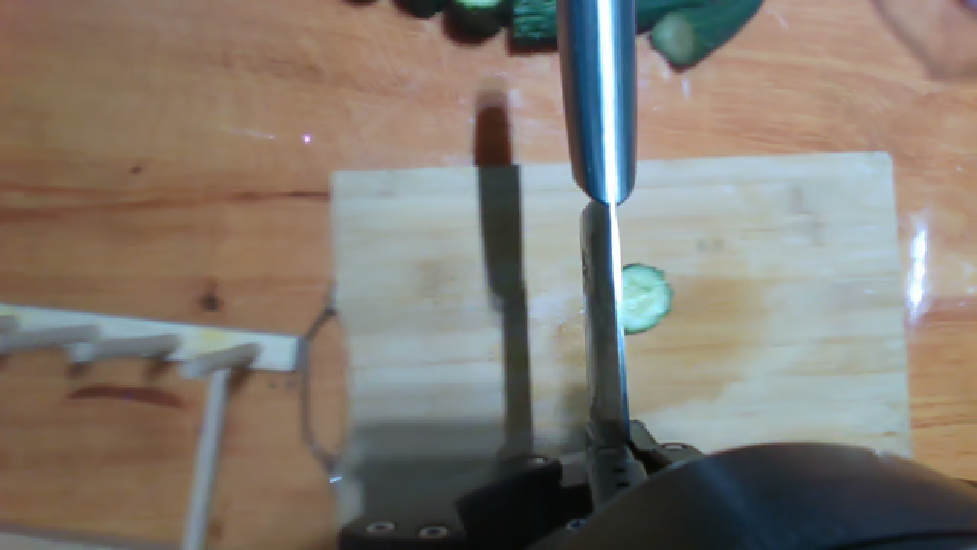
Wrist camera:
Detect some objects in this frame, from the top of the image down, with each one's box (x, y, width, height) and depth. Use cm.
green cucumber piece: [650, 0, 113, 67]; 40.2 cm
wooden cutting board: [333, 153, 577, 330]; 39.0 cm
cucumber slice: [623, 264, 50, 71]; 38.4 cm

